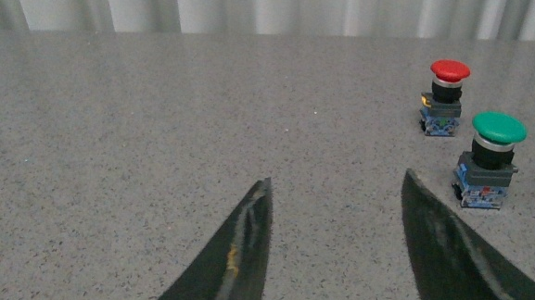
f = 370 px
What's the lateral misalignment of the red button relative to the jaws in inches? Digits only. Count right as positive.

5.5

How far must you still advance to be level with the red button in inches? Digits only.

9.9

